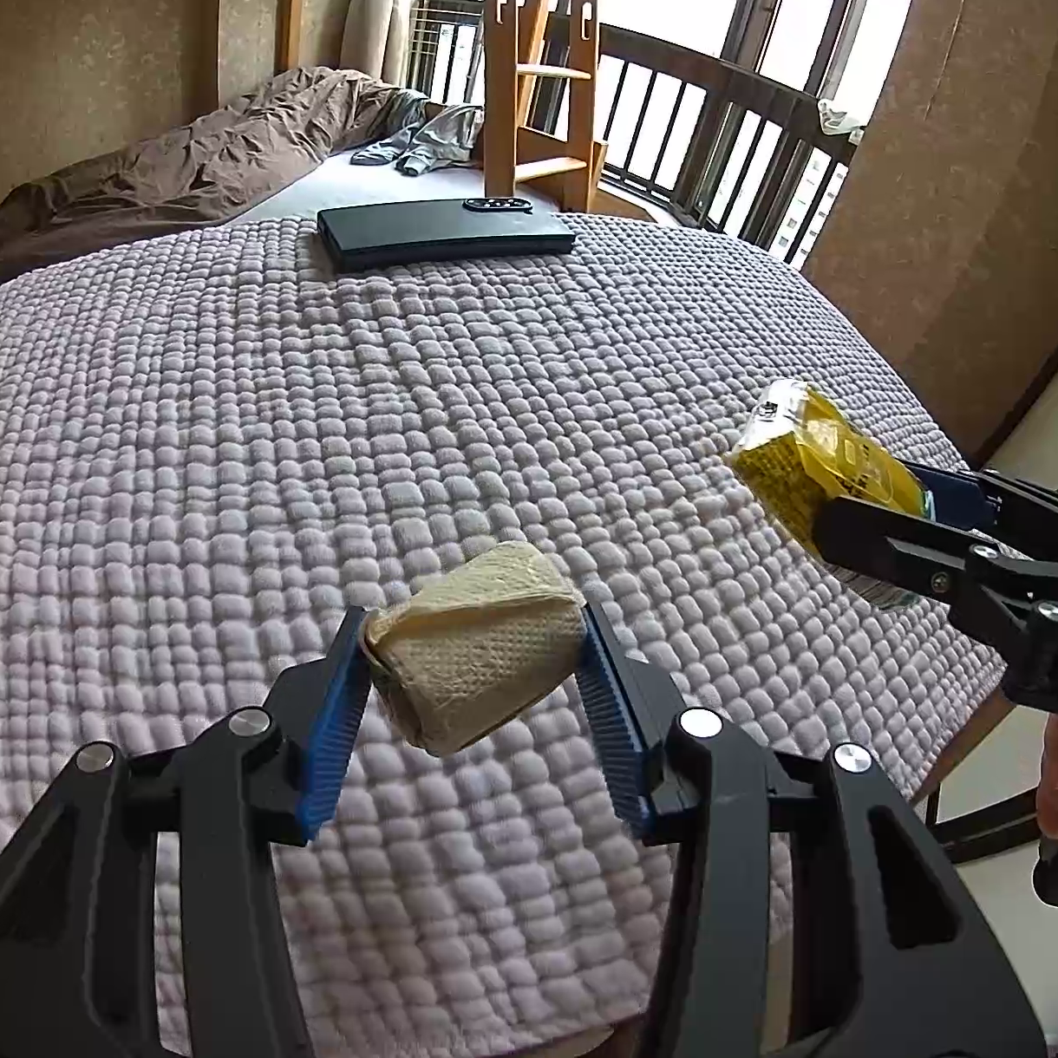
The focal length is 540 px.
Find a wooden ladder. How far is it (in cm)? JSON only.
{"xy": [501, 90], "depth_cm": 90.9}
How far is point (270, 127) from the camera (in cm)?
137.8
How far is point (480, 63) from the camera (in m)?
1.84
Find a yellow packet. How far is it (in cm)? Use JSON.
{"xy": [813, 460], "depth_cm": 12.1}
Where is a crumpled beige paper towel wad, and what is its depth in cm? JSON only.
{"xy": [475, 655], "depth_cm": 9.7}
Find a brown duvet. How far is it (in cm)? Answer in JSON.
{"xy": [172, 164], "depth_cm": 119.3}
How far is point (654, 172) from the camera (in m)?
1.76
